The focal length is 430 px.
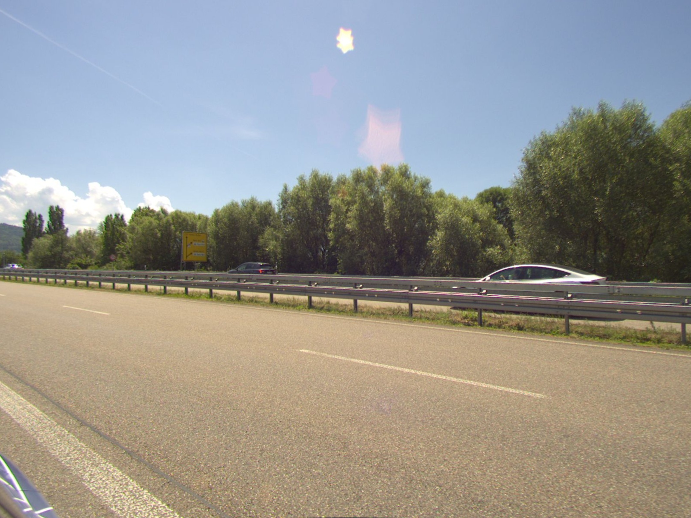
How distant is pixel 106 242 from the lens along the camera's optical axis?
264ft

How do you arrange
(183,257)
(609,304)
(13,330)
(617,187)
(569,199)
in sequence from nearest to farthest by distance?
(609,304)
(13,330)
(617,187)
(569,199)
(183,257)

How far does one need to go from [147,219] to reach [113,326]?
190ft

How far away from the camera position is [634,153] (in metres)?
24.8

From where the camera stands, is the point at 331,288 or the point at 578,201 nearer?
the point at 331,288

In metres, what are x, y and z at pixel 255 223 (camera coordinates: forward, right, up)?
(49.61, -10.28, 3.93)

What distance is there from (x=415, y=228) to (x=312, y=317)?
21.1m

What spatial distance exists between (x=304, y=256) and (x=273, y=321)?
27942 millimetres

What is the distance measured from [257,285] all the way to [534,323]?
9.56 meters

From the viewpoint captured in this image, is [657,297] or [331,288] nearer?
[657,297]

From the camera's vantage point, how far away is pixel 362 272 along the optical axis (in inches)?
1327

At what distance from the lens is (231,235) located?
4965 cm

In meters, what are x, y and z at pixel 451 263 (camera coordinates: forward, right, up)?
(29.27, 7.22, -0.33)

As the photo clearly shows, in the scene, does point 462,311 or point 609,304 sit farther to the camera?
point 462,311

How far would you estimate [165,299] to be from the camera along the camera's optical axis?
18.3 metres

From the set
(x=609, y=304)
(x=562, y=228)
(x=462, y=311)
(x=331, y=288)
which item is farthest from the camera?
(x=562, y=228)

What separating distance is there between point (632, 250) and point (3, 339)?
3180 centimetres

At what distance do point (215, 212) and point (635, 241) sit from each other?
138 ft

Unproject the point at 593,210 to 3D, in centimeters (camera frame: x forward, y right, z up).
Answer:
(2481, 1439, 276)

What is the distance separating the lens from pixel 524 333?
8735 millimetres

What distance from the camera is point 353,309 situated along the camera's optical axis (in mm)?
13743

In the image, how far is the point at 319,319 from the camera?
1136 centimetres

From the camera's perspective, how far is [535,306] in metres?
9.31
